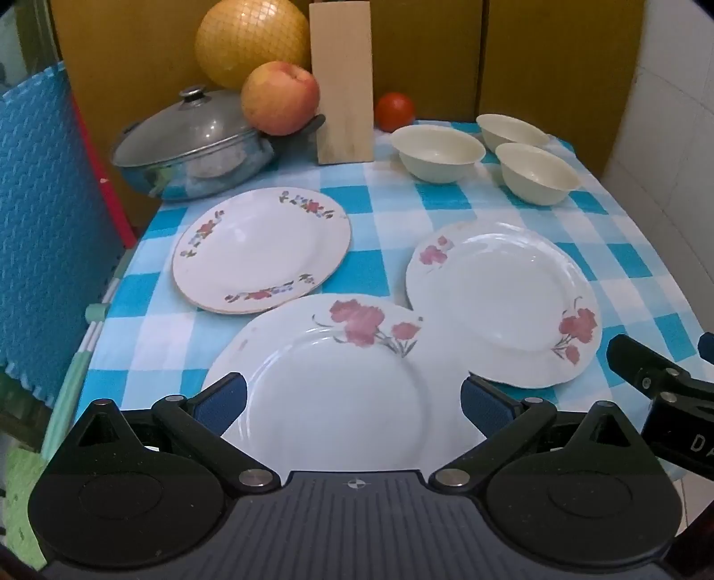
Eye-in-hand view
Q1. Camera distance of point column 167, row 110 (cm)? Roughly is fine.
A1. 36 cm

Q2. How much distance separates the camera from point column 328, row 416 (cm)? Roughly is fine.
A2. 20 cm

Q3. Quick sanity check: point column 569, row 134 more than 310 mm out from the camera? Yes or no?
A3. yes

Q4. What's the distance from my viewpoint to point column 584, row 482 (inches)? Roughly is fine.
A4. 2 in

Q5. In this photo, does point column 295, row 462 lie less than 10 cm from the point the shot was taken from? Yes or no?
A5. no

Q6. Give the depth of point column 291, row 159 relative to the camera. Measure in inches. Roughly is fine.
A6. 16 in

